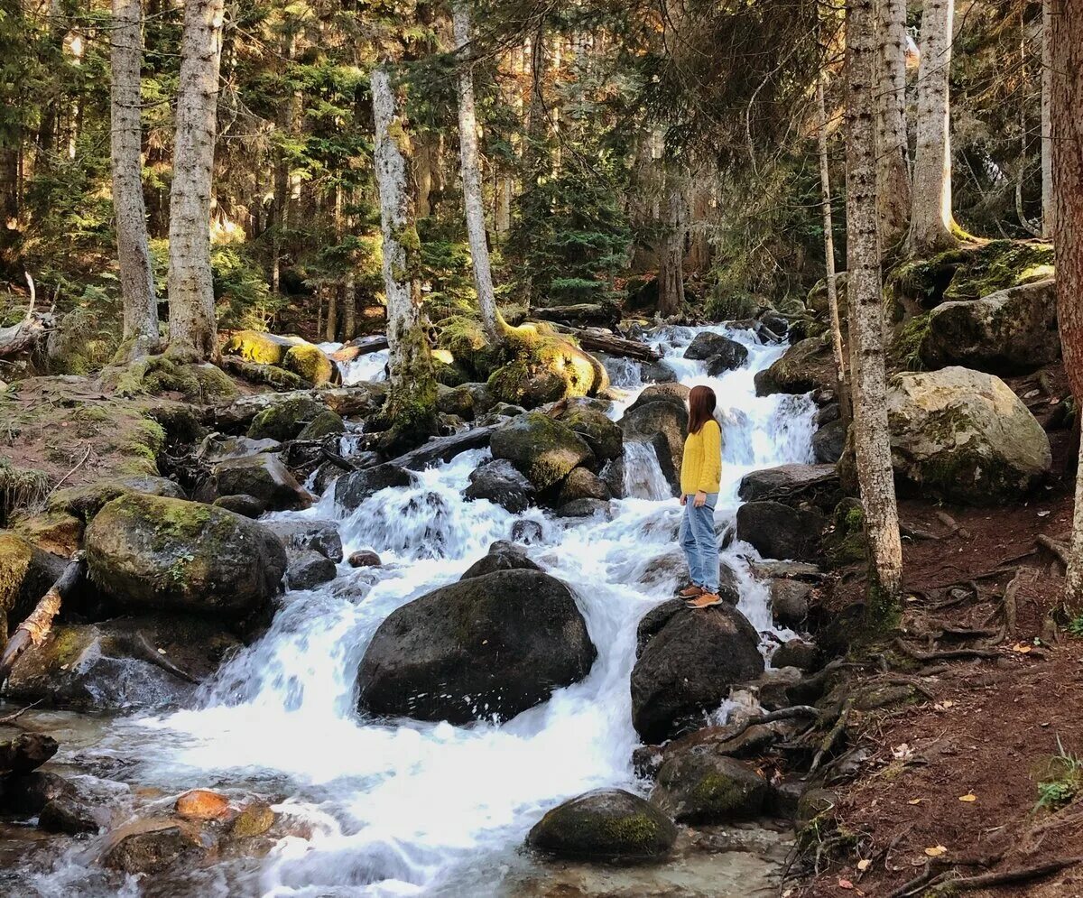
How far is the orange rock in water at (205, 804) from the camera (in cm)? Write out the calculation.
Endpoints: (174, 804), (229, 804)
Physical size ≈ 39.7 cm
Size in the image = 229 - 174 = 55 px
Focal length ≈ 770 px
Depth = focal length · physical size / size in the image = 770 · 39.7 / 55 = 555.8 cm
